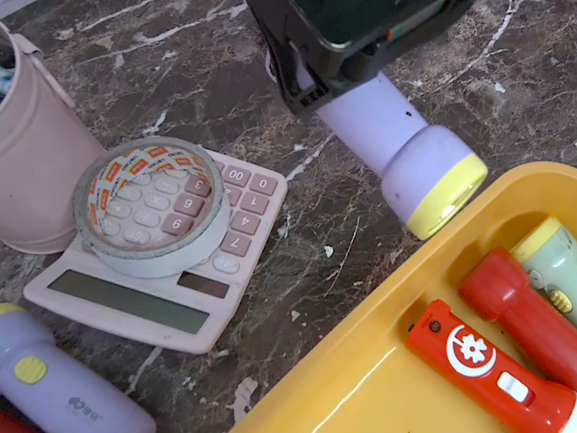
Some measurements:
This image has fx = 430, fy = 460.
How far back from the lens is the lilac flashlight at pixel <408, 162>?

7.5 in

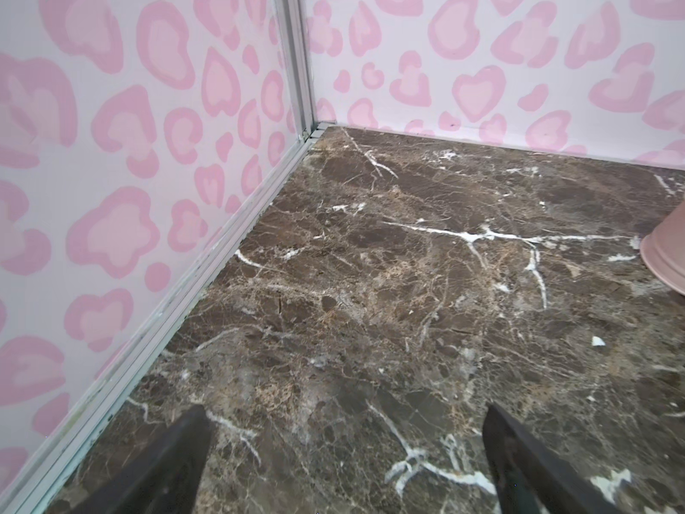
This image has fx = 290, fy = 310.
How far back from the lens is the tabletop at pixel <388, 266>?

12.3 in

